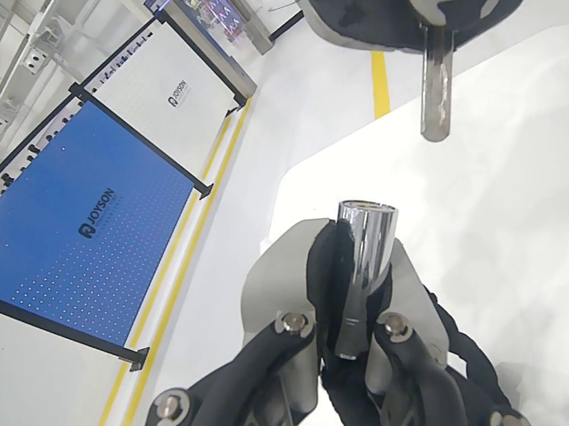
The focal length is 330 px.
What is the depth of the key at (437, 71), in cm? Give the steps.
True size ≈ 2.7 cm
Opposite edges: (434, 142), (439, 27)
Apparent size = sqrt((439 - 434)^2 + (142 - 27)^2) = 115 px
Depth = focal length * true size / apparent size = 330 * 2.7 / 115 = 7.7 cm
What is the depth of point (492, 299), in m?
0.339
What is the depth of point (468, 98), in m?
0.526
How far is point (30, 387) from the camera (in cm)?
163.7
